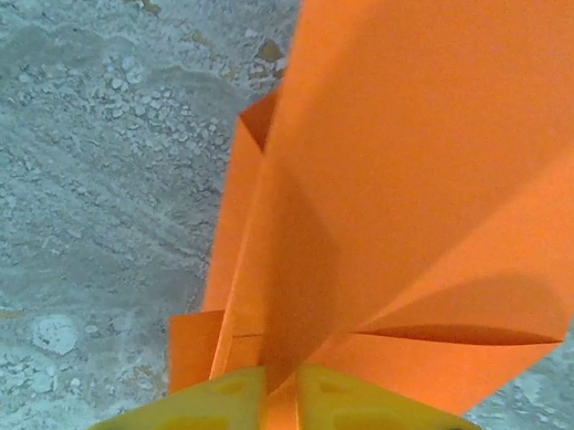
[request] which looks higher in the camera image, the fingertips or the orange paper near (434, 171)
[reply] the orange paper near (434, 171)
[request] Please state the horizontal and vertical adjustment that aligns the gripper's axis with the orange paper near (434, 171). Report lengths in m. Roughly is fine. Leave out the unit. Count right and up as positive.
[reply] 0.03, 0.04
